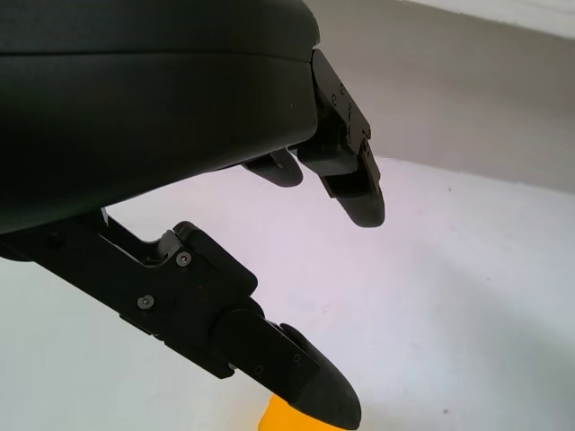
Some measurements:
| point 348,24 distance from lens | 46.2 cm |
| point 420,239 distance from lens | 42.9 cm |
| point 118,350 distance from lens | 24.7 cm |
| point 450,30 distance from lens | 46.5 cm |
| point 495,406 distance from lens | 26.0 cm |
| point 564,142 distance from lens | 55.5 cm |
